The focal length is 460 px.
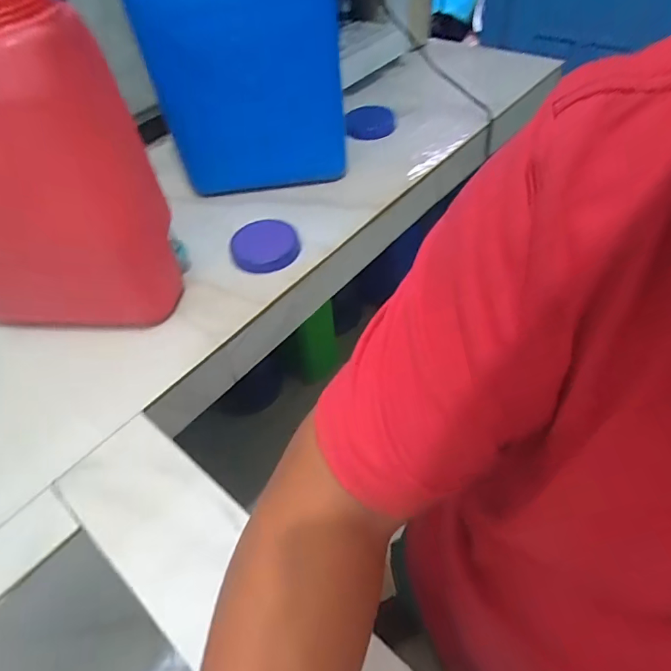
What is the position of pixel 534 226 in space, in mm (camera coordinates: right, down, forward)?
(80, -44, 187)

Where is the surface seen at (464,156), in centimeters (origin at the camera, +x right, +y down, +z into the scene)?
(27.0, -37.5, 97.0)

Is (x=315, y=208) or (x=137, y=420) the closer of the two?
(x=137, y=420)

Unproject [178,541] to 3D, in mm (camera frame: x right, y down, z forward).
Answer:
(-168, 221, 494)

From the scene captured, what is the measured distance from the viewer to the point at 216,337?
0.692m

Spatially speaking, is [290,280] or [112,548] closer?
[112,548]

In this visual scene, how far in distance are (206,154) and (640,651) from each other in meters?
1.282

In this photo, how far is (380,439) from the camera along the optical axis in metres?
0.239

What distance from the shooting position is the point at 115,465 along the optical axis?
571mm

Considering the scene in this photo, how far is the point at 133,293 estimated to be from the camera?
0.717m

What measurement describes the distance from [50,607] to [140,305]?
1.366 ft

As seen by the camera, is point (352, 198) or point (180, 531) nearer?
point (180, 531)

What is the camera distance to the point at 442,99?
1.077 m

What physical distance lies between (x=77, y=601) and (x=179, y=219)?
25.74 inches

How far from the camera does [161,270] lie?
72.3cm

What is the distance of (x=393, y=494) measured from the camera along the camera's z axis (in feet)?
0.804

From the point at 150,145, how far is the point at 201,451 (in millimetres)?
816

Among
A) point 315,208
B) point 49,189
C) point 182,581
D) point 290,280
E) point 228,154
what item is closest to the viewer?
point 182,581

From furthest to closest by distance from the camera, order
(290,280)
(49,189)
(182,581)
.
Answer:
1. (290,280)
2. (49,189)
3. (182,581)

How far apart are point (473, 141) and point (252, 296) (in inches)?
24.39

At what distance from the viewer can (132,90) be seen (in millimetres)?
971

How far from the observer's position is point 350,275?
85.1 cm

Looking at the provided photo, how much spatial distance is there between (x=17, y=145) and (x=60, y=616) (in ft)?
1.782
